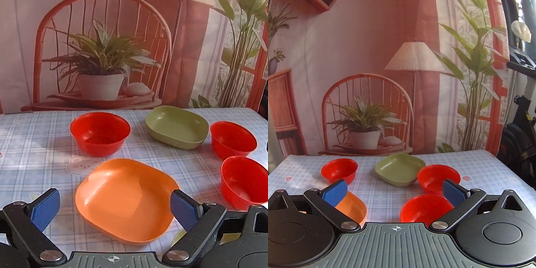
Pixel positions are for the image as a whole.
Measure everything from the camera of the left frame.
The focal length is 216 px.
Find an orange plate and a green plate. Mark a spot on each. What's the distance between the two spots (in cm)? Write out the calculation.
Orange plate: at (127, 200), depth ≈ 34.2 cm
Green plate: at (177, 126), depth ≈ 53.0 cm
Difference across the image ≈ 19.3 cm
Depth difference = 53.0 - 34.2 = 18.8 cm
Distance = √(difference across the image² + depth difference²) = √(19.3² + 18.8²) = 26.9 cm
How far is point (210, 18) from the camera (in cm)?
56.5
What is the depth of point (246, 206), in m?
0.295
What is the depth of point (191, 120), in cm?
53.1
